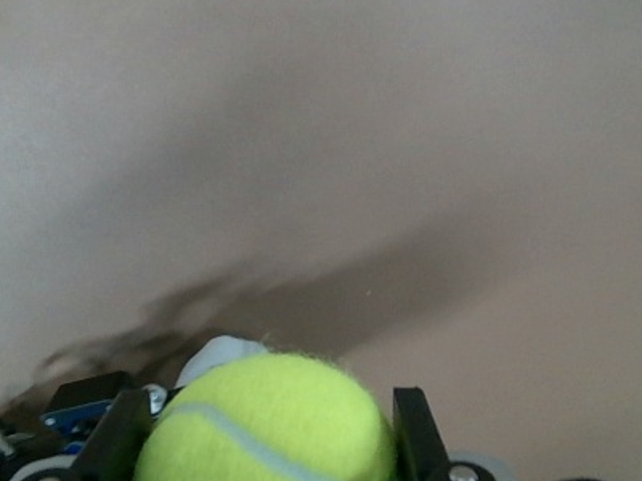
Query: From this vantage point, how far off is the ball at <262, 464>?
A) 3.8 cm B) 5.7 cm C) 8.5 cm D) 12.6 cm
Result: D
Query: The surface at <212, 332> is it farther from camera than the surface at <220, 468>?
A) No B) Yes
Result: B
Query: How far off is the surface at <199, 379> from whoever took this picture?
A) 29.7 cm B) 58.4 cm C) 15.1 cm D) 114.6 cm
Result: C
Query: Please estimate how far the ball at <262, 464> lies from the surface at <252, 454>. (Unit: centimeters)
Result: 0.3 cm
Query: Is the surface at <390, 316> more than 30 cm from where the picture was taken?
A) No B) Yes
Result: B
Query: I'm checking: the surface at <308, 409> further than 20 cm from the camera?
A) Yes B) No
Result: B
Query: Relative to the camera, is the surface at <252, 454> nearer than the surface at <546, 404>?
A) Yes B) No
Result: A
